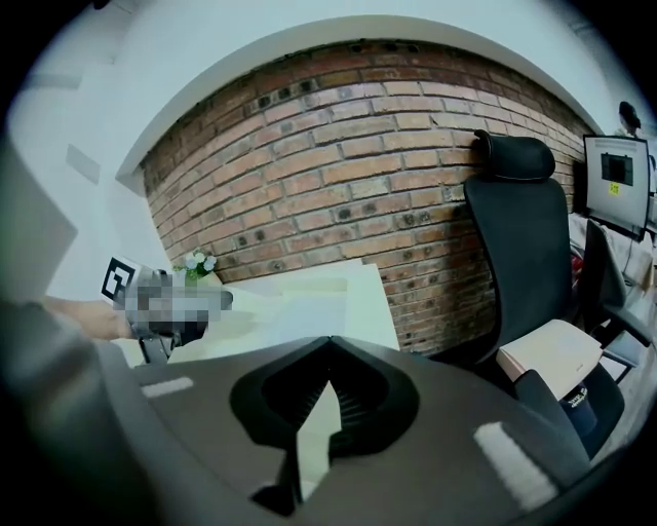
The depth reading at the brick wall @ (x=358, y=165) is 15.6 inches.
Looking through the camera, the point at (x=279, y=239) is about 19.6 inches away.
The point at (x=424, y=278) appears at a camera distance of 20.2 inches.
